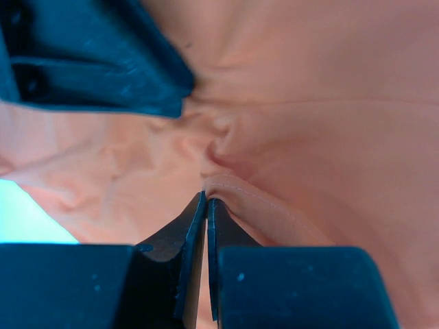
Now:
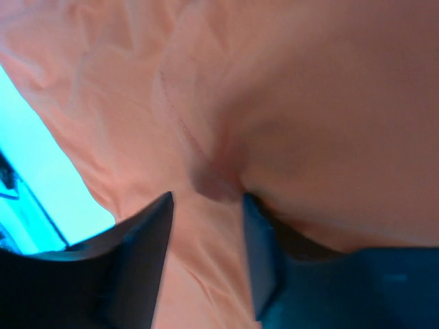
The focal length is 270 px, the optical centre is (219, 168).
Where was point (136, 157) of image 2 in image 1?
hidden
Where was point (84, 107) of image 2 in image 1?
[113, 216]
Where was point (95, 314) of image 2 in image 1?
on the gripper
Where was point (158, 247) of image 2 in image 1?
on the gripper
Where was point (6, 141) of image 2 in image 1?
hidden
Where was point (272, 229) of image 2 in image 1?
on the gripper
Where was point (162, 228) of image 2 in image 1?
on the gripper
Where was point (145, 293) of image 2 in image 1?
on the gripper
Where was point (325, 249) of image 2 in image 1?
on the gripper
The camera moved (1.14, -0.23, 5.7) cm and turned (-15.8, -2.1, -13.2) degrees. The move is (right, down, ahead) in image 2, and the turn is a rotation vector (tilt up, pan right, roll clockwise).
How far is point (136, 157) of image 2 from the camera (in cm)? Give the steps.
Match in image 1: hidden, so can't triangulate
Depth by eye ≈ 19.4 cm
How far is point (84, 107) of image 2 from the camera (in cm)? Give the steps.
Match in image 1: (113, 216)
Lens distortion: small
Corrected for the turn = (113, 216) rotated by (15.8, 2.1, 13.2) degrees = (125, 117)
Shift in x = 125 - 84 = 41 px
Pixels from centre = 125 - 219 = -94 px
Depth = (focal length · move right - pixels from centre · move ahead) / shift = (270 · 1.14 - (-94) · 5.7) / 41 = (307.8 - (-535.8)) / 41 = 843.6 / 41 = 20.6 cm
